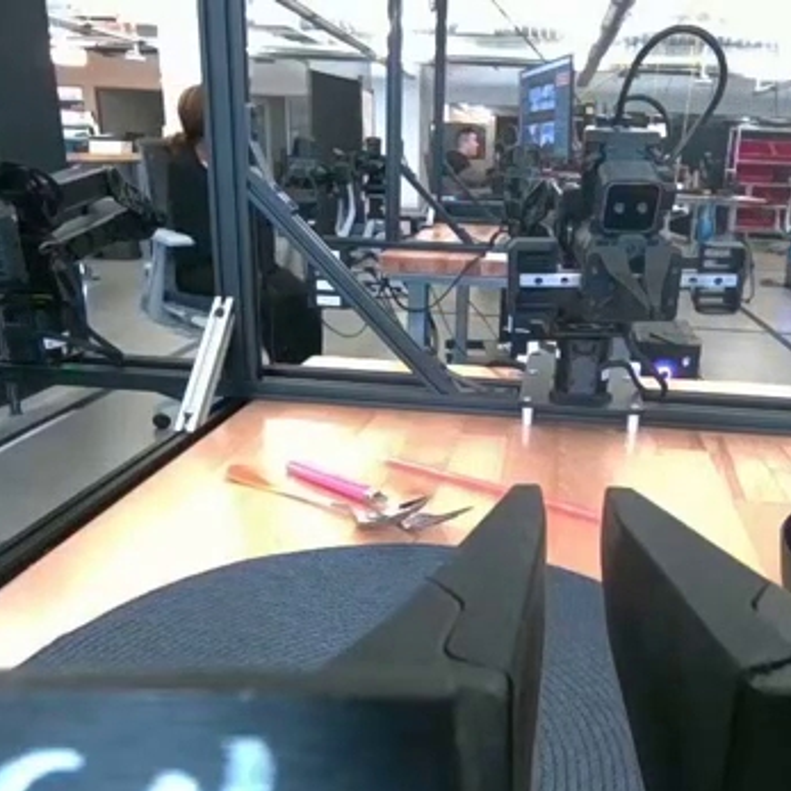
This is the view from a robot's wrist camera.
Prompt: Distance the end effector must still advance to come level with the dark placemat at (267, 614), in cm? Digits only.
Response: 25.4

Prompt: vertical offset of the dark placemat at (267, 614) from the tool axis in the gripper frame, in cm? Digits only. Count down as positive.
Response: 20.5

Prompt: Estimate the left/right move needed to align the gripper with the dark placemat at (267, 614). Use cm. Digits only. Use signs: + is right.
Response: -14.4

